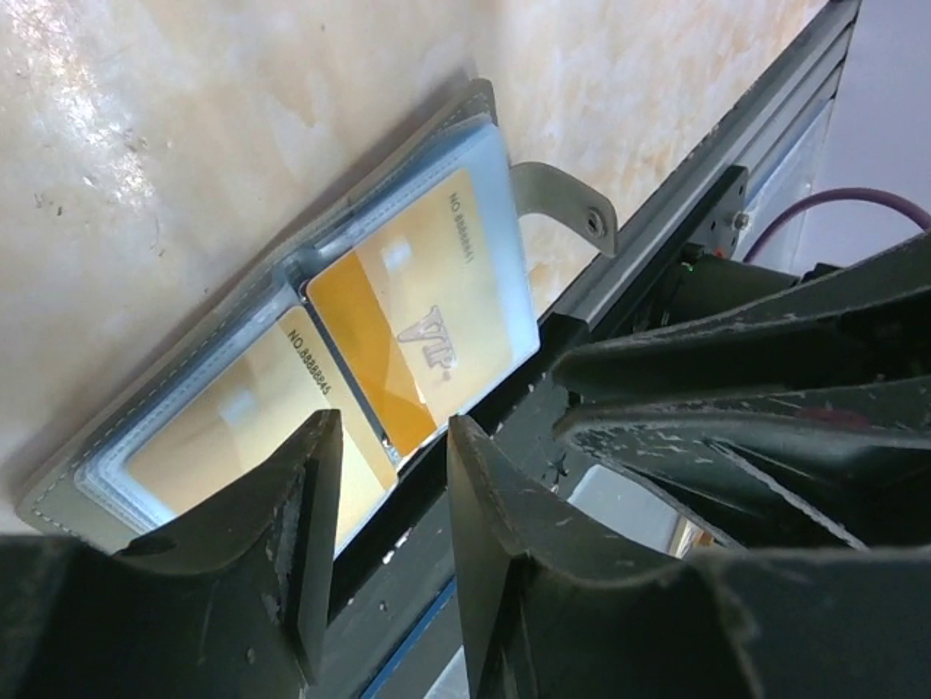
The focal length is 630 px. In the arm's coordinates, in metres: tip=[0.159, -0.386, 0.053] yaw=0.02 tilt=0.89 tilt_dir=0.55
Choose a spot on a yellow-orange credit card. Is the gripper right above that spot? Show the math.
Yellow-orange credit card: pixel (282, 382)
Where the gripper would land: (313, 391)
Offset right in the image ≈ -0.010 m
Offset up in the image ≈ 0.006 m
Image right, in the arm's axes = (cos(yaw), sin(yaw)) = (cos(0.02), sin(0.02)) = (1.000, 0.020)
Image up, in the arm's axes = (-sin(yaw), cos(yaw)) = (-0.020, 1.000)
Move = offset right × image right + offset up × image up = -0.010 × (1.000, 0.020) + 0.006 × (-0.020, 1.000) = (-0.010, 0.006) m
Goal = tip + move = (0.159, -0.386) + (-0.010, 0.006) = (0.149, -0.380) m
Distance to move = √((-0.010)² + 0.006²) = 0.012 m
Lined up (within 0.02 m)? 0.012 < 0.02, so yes
